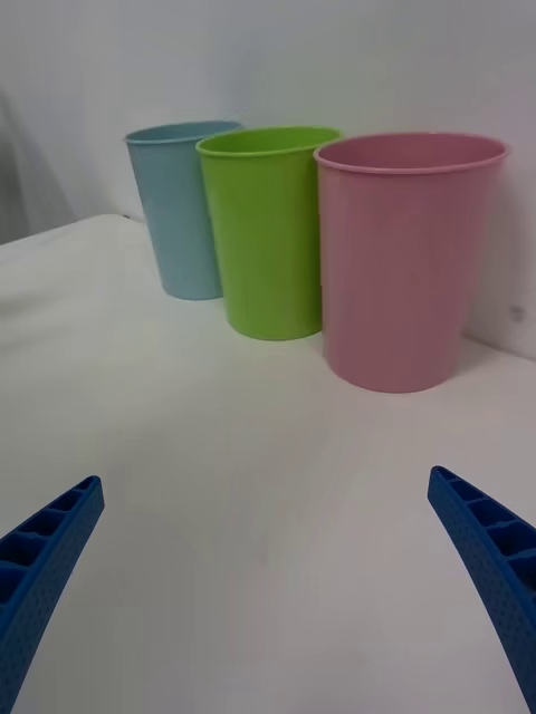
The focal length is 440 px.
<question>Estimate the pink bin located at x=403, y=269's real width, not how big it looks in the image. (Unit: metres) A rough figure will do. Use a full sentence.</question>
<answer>The pink bin located at x=403, y=269 has a width of 0.15 metres.</answer>
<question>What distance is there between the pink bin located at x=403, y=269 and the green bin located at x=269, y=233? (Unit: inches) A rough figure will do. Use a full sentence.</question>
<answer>Measured in 3D, the distance from the pink bin located at x=403, y=269 to the green bin located at x=269, y=233 is 6 inches.</answer>
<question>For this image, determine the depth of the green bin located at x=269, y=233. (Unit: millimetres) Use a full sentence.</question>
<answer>The distance between the lens and the green bin located at x=269, y=233 is 471 millimetres.</answer>
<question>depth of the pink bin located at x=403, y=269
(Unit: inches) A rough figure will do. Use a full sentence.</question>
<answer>Measured from the camera, the pink bin located at x=403, y=269 is 15 inches away.</answer>
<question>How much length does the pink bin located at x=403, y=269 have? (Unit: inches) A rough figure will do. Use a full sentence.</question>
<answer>The longest visible dimension of the pink bin located at x=403, y=269 is 10 inches.</answer>
